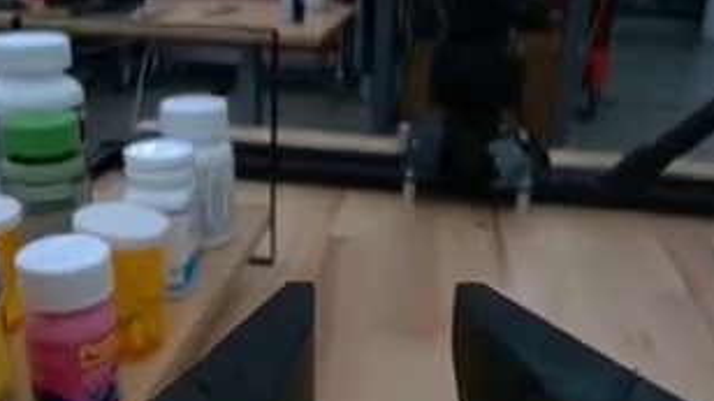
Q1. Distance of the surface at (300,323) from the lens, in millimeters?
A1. Its depth is about 89 millimeters.

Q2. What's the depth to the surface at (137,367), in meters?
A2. Its depth is about 0.37 meters.

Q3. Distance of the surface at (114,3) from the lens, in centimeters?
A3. Its depth is about 221 centimeters.

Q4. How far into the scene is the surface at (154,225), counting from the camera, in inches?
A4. 14 inches or so.

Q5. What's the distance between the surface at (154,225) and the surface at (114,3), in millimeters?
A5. Roughly 2043 millimeters.

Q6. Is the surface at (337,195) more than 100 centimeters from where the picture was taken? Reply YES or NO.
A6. NO

